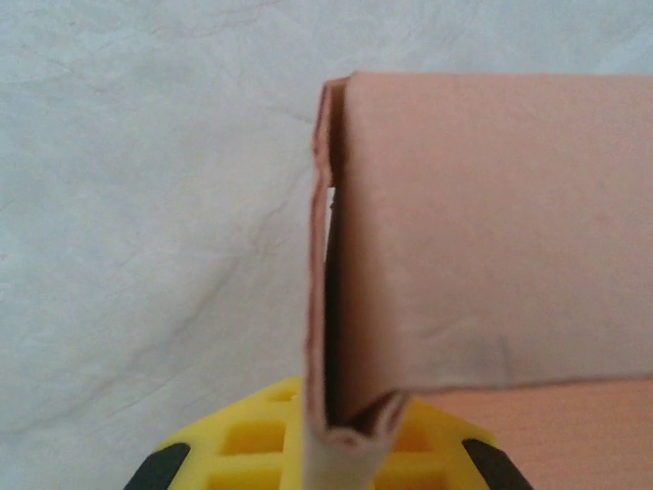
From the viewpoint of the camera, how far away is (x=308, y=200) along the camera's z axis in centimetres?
19.6

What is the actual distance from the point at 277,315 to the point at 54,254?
10.0cm

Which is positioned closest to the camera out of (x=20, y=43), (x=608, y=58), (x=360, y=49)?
(x=20, y=43)

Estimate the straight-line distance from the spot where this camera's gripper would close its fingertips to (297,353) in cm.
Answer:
10.4

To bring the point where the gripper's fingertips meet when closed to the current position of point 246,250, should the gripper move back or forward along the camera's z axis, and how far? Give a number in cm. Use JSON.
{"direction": "forward", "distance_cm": 9.7}

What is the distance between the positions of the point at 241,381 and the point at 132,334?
0.054m

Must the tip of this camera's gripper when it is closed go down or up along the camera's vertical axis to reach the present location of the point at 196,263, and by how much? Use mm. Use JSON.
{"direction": "up", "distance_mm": 27}

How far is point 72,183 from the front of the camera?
0.172 meters

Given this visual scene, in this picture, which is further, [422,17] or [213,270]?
[422,17]

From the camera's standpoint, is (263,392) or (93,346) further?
(93,346)

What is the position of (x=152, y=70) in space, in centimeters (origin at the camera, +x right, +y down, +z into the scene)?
(-7.6, -7.9, 17.9)

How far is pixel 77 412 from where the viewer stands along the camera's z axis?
172 mm

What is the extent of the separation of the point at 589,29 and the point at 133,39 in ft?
0.831

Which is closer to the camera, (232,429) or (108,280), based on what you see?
(232,429)

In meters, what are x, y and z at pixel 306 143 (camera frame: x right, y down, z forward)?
(-0.007, -0.050, 0.196)

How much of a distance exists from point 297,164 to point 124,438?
148 mm

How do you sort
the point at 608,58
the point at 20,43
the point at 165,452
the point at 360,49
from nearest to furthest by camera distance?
the point at 165,452, the point at 20,43, the point at 360,49, the point at 608,58

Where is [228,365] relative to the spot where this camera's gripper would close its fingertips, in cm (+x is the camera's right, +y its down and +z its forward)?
(-4.4, 2.1, 9.5)

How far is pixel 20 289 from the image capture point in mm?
168

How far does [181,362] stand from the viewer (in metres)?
0.183

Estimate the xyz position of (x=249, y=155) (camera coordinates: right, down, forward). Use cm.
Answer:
(-3.4, -4.3, 19.0)

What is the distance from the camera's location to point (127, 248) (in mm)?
177

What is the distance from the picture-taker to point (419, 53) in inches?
8.27

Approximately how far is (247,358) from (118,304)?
0.205 feet

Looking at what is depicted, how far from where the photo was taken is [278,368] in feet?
0.633

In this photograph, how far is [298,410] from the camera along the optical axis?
0.242 ft

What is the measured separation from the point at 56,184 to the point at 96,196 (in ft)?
0.054
